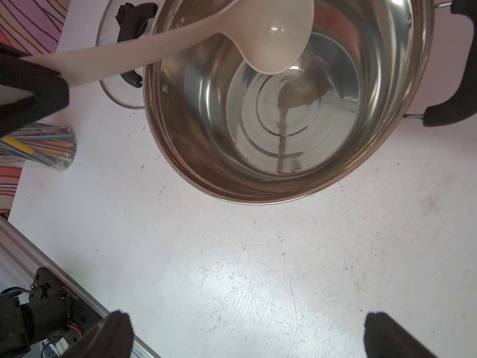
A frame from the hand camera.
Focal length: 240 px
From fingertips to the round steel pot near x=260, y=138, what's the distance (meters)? 0.271
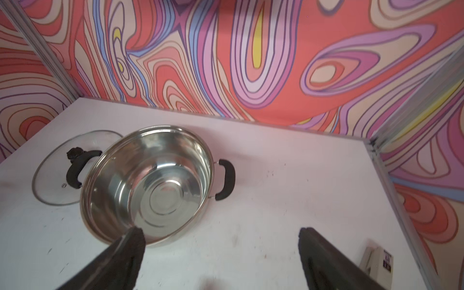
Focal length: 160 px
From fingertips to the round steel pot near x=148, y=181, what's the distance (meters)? 0.419
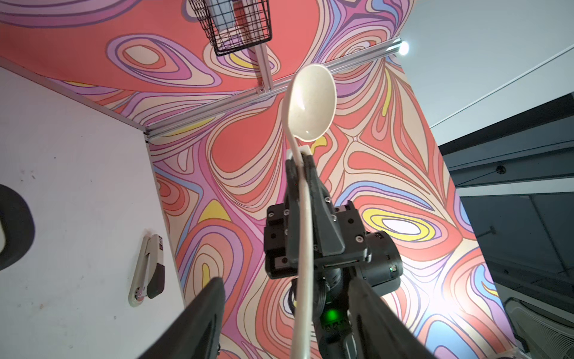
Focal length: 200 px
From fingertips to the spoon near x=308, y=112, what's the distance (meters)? 0.205
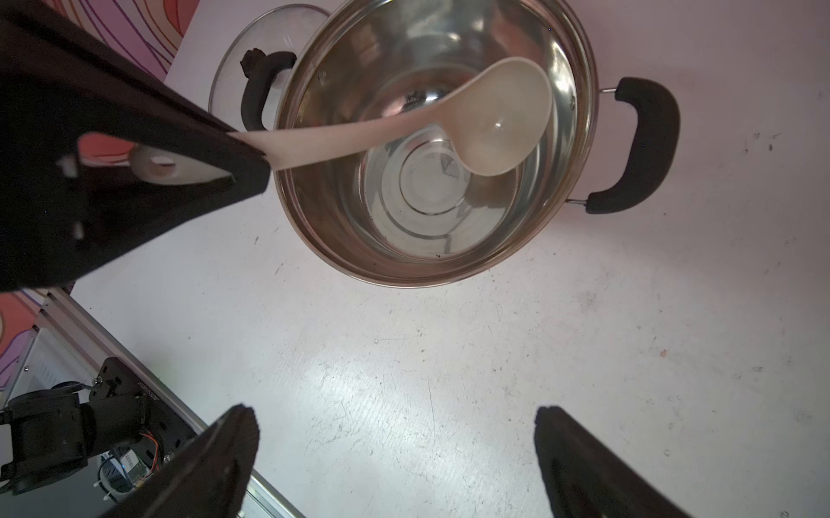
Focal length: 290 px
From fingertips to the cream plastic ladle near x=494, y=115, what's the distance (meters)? 0.248
